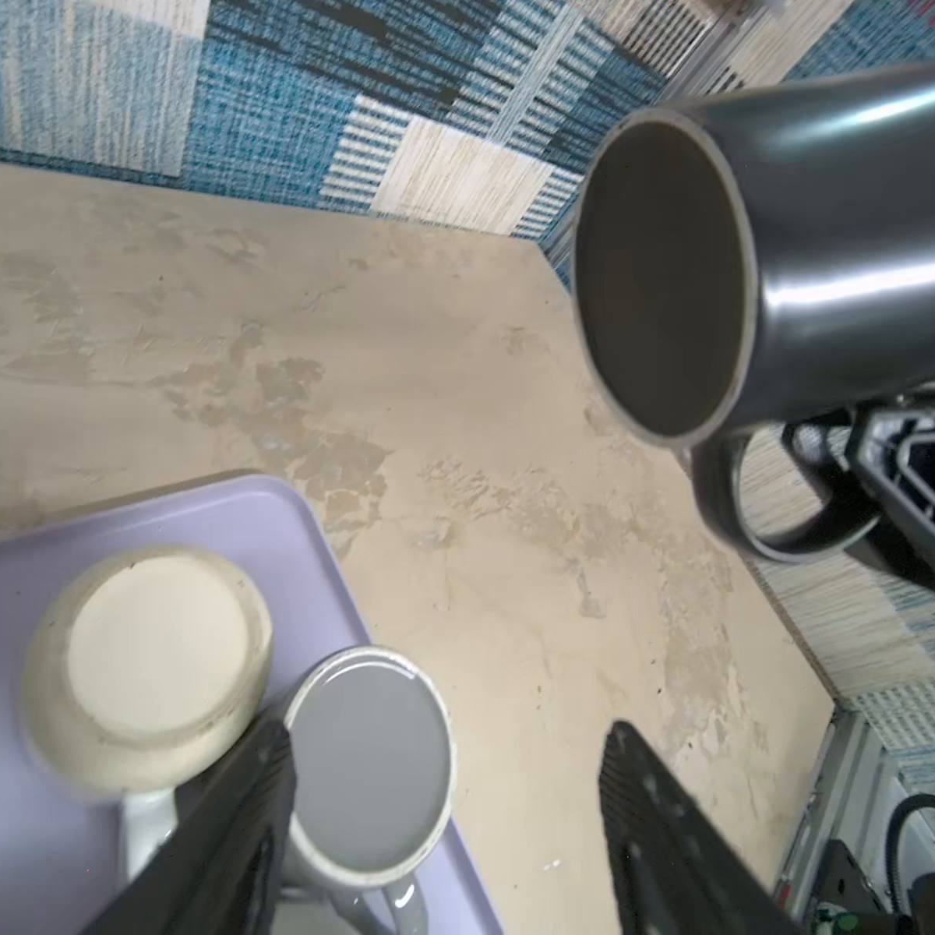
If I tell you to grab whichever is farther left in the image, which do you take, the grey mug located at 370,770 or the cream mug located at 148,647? The cream mug.
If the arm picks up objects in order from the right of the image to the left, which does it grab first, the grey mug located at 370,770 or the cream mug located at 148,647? The grey mug.
